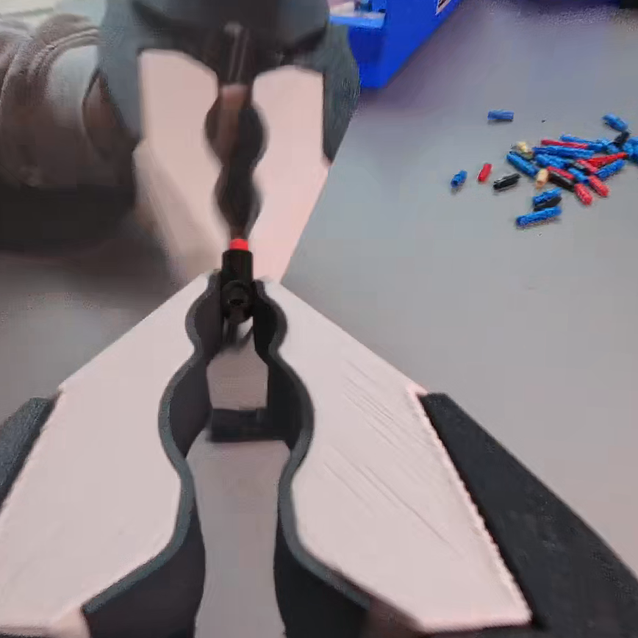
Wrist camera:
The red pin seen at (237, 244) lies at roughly 6.0 in from the camera.
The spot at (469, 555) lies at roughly 2.9 in from the camera.
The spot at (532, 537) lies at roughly 3.0 in from the camera.
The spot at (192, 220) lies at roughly 6.5 in from the camera.
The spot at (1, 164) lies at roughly 13.7 in from the camera.
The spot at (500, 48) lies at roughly 19.8 in from the camera.
